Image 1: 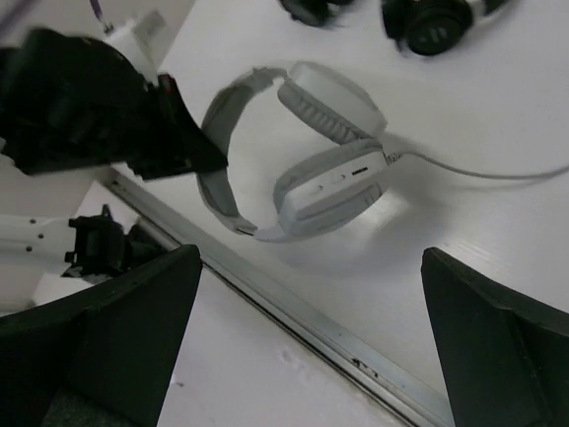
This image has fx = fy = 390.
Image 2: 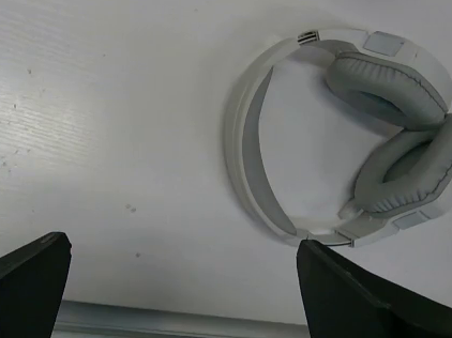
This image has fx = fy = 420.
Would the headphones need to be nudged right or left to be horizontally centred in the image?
Left.
